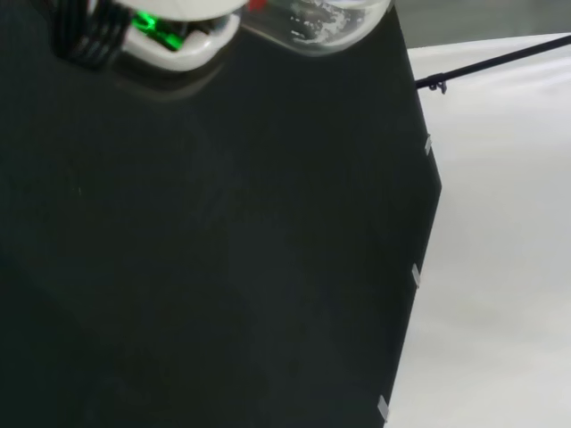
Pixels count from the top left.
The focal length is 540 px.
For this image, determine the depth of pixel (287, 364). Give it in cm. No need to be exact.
57 centimetres
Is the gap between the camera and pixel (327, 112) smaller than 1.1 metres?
yes
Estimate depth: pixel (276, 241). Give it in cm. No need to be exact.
56 centimetres
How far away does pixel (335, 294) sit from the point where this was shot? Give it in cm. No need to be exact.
68 centimetres
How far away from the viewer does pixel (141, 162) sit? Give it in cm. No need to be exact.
40 centimetres
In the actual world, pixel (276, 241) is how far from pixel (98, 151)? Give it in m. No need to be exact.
0.24 metres
